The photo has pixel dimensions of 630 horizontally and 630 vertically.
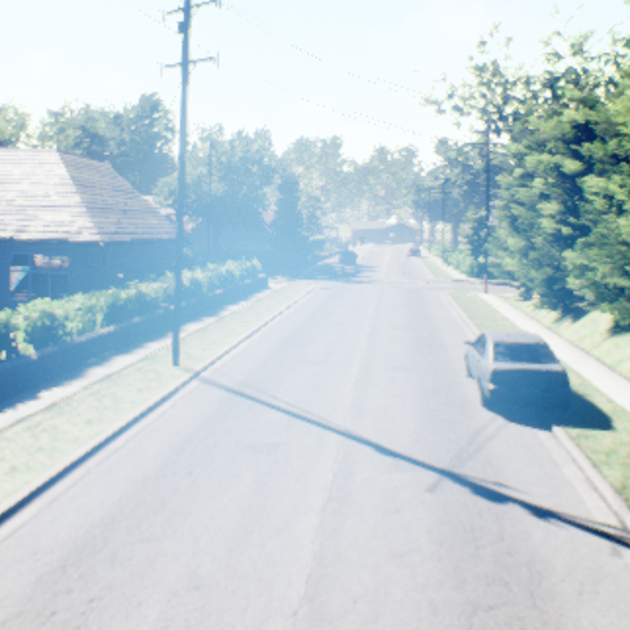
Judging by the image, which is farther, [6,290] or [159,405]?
[6,290]

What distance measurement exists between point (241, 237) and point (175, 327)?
52.1 meters

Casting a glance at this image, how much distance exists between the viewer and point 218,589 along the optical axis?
26.1 feet

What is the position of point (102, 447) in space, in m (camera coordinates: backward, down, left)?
(-12.23, 2.41, 4.07)

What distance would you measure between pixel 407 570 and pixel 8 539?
17.1 feet

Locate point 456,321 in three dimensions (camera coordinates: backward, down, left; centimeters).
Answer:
(-3103, 6, -657)

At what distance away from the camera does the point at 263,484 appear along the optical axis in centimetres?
1100

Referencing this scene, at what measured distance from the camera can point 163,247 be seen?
106 feet

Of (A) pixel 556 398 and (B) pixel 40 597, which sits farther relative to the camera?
(A) pixel 556 398

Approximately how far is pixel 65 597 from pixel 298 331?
1890cm

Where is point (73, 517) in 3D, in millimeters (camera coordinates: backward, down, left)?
(-9430, 2825, 3518)

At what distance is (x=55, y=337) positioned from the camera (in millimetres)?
17707

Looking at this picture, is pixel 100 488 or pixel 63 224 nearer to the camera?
pixel 100 488

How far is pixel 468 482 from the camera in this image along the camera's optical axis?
11673 mm

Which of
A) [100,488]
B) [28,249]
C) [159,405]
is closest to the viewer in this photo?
[100,488]

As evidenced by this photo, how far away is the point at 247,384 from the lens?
17.4 meters

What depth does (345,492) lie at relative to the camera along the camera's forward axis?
35.8 ft

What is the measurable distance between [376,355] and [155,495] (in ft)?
41.8

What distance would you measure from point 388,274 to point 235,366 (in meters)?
42.3

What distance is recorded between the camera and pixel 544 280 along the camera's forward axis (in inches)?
1165

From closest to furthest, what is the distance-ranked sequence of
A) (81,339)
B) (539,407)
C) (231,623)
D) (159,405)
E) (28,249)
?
(231,623), (159,405), (539,407), (81,339), (28,249)

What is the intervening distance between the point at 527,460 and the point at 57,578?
8.61 m

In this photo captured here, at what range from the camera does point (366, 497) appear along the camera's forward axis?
10.8m
